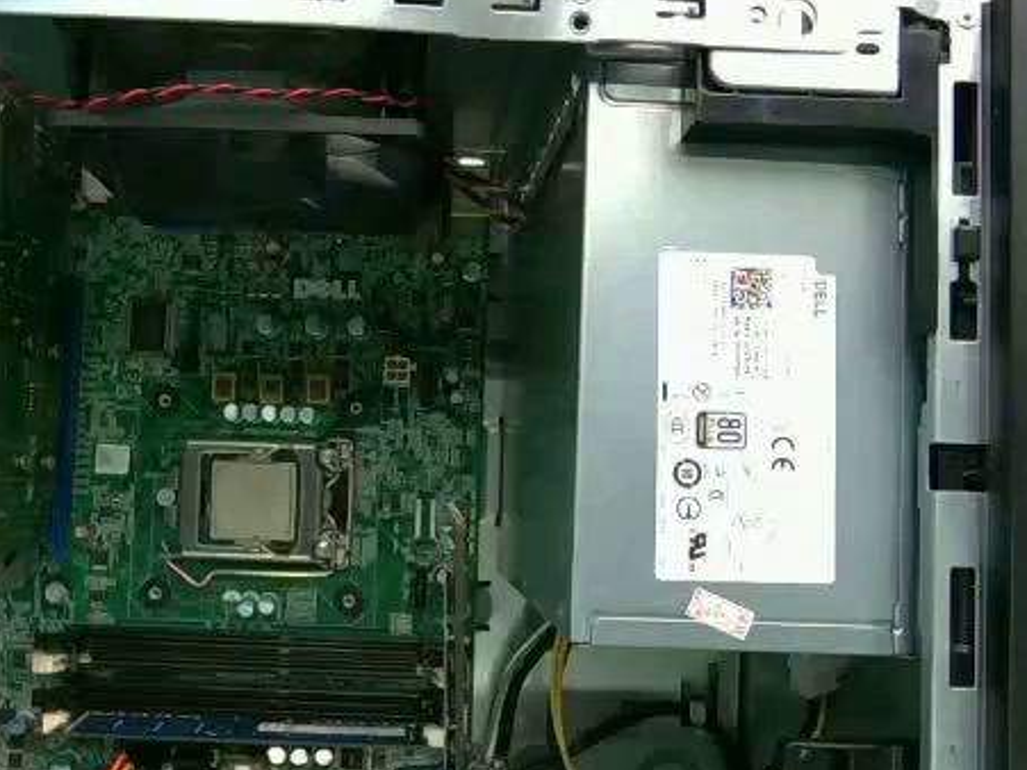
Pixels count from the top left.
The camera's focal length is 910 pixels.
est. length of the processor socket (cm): 6.5
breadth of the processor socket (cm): 4.5
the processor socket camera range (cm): 34.6
